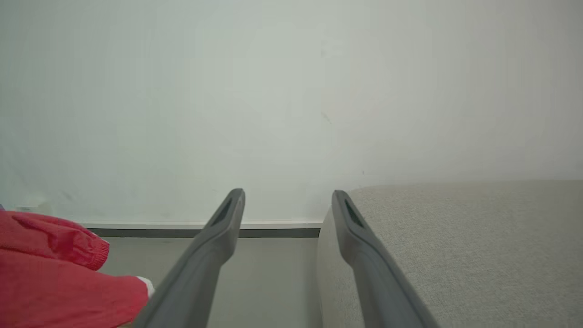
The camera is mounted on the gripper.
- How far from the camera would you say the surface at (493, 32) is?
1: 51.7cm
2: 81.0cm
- 1
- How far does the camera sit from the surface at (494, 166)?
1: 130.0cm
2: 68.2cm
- 2
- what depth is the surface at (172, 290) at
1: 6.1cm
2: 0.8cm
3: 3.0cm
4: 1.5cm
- 1
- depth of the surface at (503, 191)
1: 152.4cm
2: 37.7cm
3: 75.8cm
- 2
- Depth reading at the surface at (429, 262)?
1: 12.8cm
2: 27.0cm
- 2
